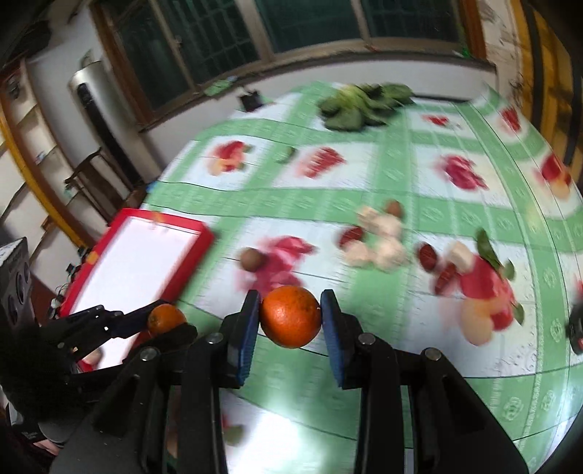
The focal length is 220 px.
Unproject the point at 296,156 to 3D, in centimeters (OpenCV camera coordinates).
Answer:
(1.2, -14.0, 36.0)

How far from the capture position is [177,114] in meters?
1.398

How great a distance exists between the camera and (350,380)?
0.065 meters

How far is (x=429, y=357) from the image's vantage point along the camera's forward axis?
0.206 ft

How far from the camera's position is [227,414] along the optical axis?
134 mm

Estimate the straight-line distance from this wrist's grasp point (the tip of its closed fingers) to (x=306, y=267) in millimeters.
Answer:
83

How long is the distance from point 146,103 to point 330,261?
7.141 feet

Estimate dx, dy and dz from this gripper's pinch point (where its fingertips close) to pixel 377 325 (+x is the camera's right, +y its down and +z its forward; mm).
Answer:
(67, 28, 25)

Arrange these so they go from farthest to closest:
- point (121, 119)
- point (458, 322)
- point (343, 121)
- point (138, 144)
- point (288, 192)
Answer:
point (138, 144) → point (121, 119) → point (343, 121) → point (288, 192) → point (458, 322)

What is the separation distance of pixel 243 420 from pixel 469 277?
220mm

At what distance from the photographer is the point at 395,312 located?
0.155 m

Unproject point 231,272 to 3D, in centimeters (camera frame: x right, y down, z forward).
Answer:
(-6.1, 3.5, 23.2)

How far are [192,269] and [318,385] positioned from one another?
188 millimetres

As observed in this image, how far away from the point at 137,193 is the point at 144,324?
67.69 inches

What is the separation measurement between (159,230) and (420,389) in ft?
1.223

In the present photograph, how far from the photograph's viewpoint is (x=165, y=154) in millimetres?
1752

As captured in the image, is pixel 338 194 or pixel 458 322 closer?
pixel 458 322

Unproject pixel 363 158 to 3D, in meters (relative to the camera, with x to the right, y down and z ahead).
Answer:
(0.109, -0.120, 0.302)

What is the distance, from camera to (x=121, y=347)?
195 millimetres

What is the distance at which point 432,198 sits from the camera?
21.6 centimetres

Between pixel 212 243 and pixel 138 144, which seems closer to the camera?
pixel 212 243

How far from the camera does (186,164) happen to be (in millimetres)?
411

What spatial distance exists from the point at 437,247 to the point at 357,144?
22.8cm

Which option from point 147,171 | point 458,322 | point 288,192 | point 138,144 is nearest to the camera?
point 458,322

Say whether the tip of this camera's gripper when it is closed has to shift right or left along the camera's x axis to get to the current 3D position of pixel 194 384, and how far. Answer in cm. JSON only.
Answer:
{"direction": "left", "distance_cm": 3.0}

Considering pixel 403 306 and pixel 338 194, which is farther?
pixel 338 194

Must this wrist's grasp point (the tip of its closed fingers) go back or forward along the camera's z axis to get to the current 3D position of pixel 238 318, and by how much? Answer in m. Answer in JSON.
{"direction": "back", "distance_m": 0.034}
